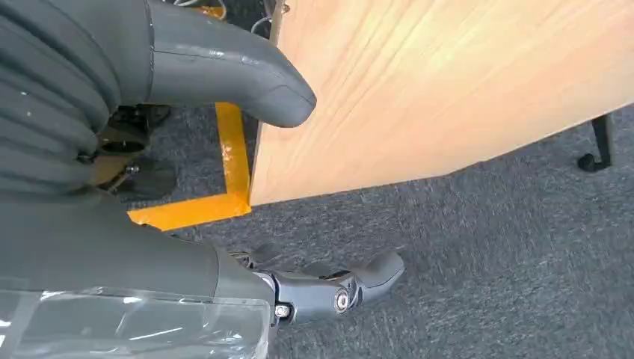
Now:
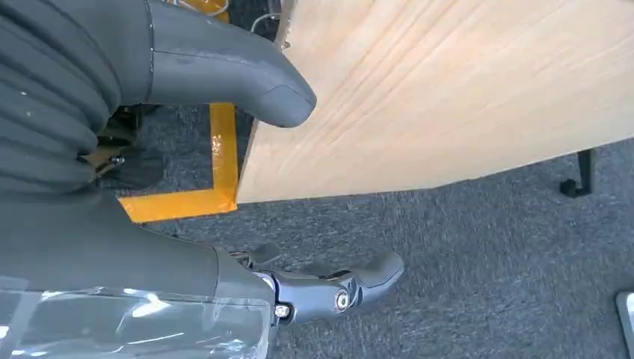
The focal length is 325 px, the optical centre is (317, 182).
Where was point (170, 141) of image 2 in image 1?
[180, 150]
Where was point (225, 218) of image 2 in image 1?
[240, 221]
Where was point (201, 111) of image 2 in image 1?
[208, 118]
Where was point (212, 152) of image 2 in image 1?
[223, 158]
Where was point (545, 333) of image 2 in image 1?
[577, 314]
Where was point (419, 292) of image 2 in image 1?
[441, 281]
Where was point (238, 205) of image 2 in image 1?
[252, 207]
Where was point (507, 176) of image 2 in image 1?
[521, 156]
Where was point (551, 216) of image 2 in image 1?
[571, 193]
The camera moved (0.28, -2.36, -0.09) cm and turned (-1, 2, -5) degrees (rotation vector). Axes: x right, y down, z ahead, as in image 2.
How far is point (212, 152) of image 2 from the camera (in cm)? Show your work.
Same point in image 1: (223, 158)
Lens distortion: small
With the camera's turn undone = (223, 158) rotated by (1, -2, 5) degrees = (213, 143)
Shift in y = 143 - 152 = -9 px, too small to triangulate
Estimated depth ~ 81.5 cm
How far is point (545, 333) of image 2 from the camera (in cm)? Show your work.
Same point in image 1: (577, 314)
Lens distortion: small
With the camera's turn undone = (577, 314) rotated by (1, -2, 5) degrees = (545, 325)
Shift in y = 325 - 333 = -8 px, too small to triangulate
Estimated depth ~ 95.1 cm
